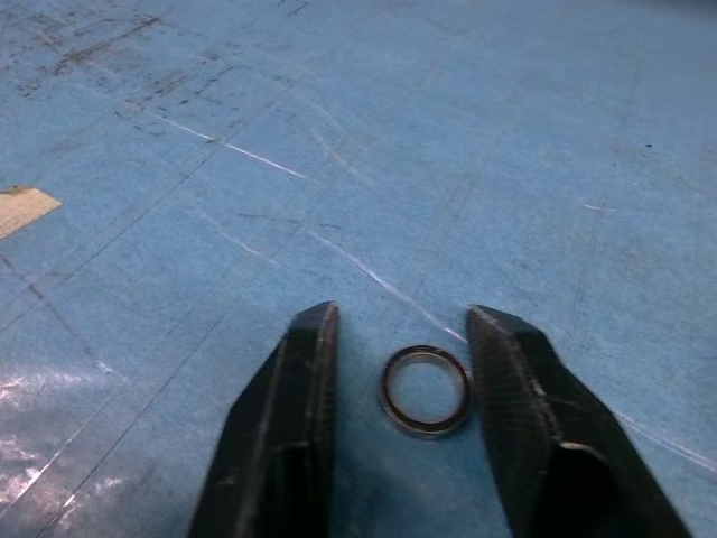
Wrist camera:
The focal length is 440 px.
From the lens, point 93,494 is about 7.9 centimetres away.
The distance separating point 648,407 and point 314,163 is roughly 10.8 centimetres.
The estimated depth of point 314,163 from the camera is 13.7 centimetres.
